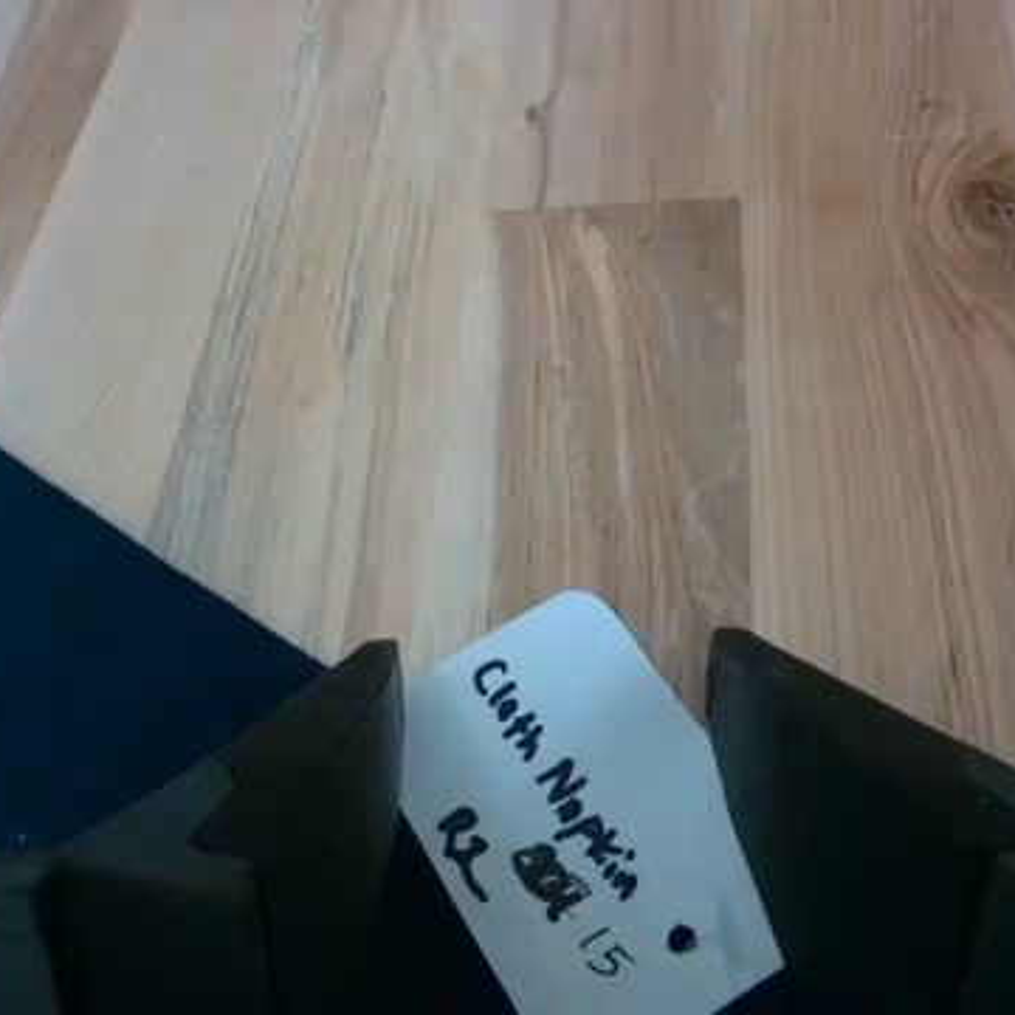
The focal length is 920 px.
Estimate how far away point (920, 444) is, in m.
0.123
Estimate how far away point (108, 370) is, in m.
0.159
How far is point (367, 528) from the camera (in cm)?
13.4
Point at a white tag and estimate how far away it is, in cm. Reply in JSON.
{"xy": [559, 776], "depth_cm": 10.4}
